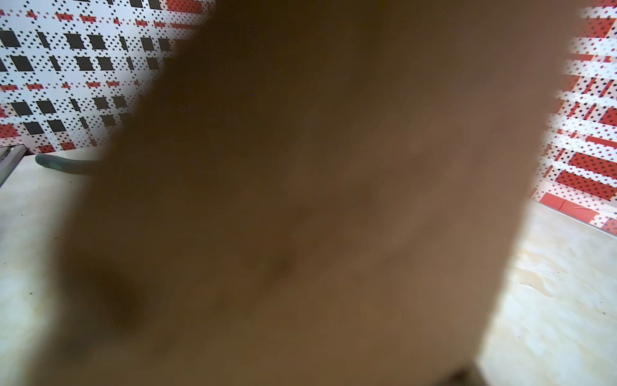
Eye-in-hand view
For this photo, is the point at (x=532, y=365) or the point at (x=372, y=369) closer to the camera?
When the point at (x=532, y=365) and the point at (x=372, y=369) are compared by distance to the camera, the closer is the point at (x=372, y=369).
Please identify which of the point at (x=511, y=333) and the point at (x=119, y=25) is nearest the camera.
Looking at the point at (x=511, y=333) and the point at (x=119, y=25), the camera sits closer to the point at (x=511, y=333).
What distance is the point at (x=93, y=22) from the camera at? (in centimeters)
From the lens, the point at (x=93, y=22) is about 39.9 centimetres away.
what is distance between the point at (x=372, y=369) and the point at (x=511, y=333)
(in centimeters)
The estimated distance from the point at (x=511, y=333) to the point at (x=372, y=369) is 21.7 centimetres.
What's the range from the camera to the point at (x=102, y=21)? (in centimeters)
In camera coordinates, the point at (x=102, y=21) has a depth of 40.5 centimetres.
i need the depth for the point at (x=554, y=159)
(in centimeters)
The point at (x=554, y=159) appears at a camera distance of 38.5 centimetres.
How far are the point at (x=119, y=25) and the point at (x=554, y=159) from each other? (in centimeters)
The point at (x=554, y=159) lies at a distance from the point at (x=119, y=25) of about 84.4 centimetres.
